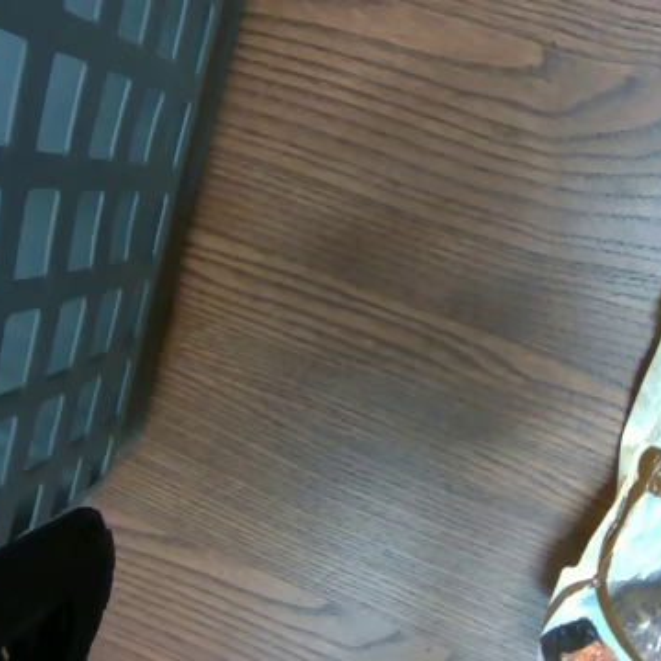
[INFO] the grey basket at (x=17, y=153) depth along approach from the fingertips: 7.7 centimetres
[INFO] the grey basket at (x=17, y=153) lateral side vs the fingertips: Left
